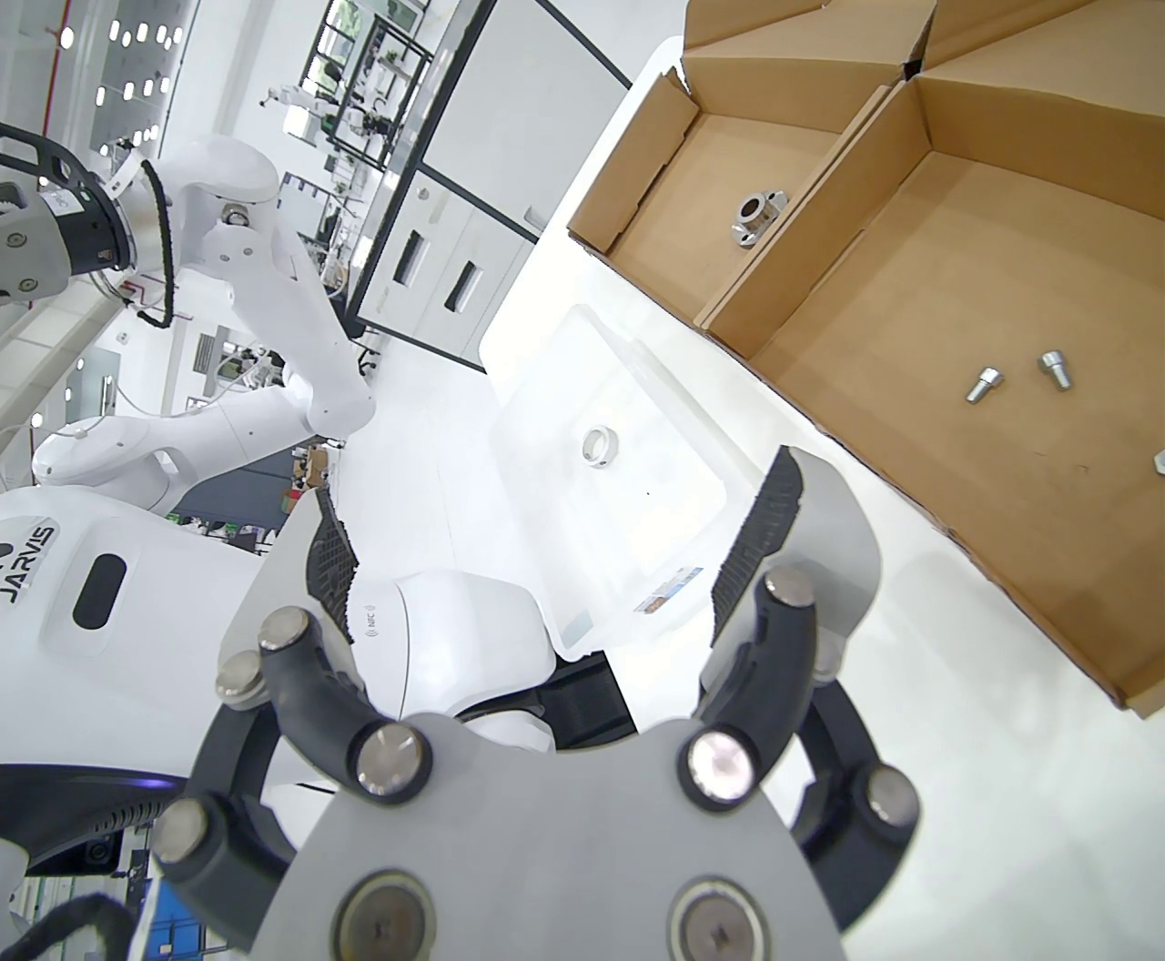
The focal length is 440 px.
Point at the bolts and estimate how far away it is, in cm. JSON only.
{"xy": [982, 385], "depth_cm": 24.0}
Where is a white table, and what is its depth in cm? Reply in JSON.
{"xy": [908, 639], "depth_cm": 24.7}
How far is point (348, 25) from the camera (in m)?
4.511
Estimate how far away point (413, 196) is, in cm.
86.5
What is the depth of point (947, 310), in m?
0.269
